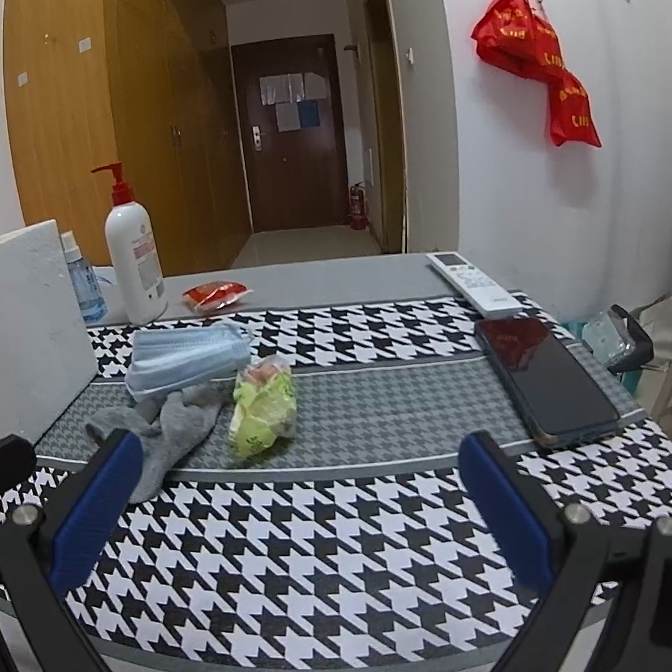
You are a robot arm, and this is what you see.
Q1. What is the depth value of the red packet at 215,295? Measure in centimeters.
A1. 43.8 cm

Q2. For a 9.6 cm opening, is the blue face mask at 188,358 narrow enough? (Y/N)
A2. Y

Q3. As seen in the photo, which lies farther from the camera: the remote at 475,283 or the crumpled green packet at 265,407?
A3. The remote

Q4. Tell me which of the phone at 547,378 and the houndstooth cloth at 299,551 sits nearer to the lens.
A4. The houndstooth cloth

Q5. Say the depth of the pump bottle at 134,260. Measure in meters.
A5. 0.409 m

